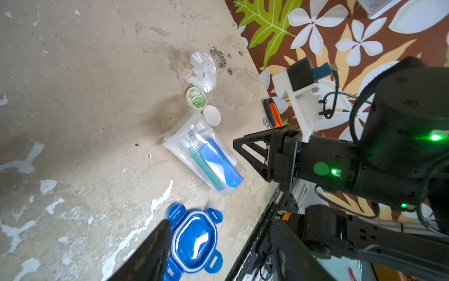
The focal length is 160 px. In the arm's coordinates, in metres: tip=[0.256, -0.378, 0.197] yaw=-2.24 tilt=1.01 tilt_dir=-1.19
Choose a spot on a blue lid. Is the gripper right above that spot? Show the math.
Blue lid: at (195, 254)
Going straight down, the gripper lands at: (145, 212)
Error right in the picture ≈ 0.088 m
Error up in the picture ≈ -0.063 m
Picture right, in the arm's axes = (cos(yaw), sin(yaw)) = (cos(-2.24), sin(-2.24)) = (-0.620, -0.784)
Picture up, in the arm's axes = (-sin(yaw), cos(yaw)) = (0.784, -0.620)
Move = error right × picture right + error up × picture up = 0.088 × (-0.620, -0.784) + (-0.063) × (0.784, -0.620) = (-0.104, -0.030) m
New position = tip + move = (0.256, -0.378) + (-0.104, -0.030) = (0.152, -0.408) m
Distance to move = √((-0.104)² + (-0.030)²) = 0.108 m
Lined up (within 0.02 m)? 0.108 ≥ 0.02, so no
